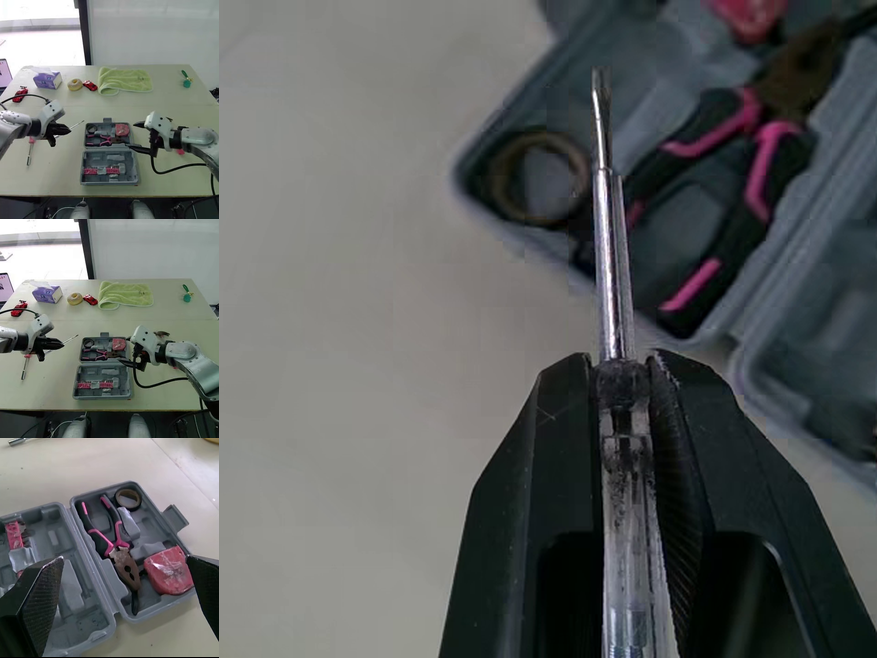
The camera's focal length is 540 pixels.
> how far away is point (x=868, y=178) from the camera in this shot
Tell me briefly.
The distance from the camera to point (x=868, y=178) is 22 centimeters.
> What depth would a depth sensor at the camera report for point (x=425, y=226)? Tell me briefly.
The camera sees point (x=425, y=226) at a depth of 23 centimeters.
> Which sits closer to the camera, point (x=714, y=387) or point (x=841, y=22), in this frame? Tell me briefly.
Between point (x=714, y=387) and point (x=841, y=22), the one more in the foreground is point (x=714, y=387).
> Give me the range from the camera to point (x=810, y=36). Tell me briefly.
Seen from the camera, point (x=810, y=36) lies at a depth of 23 centimeters.
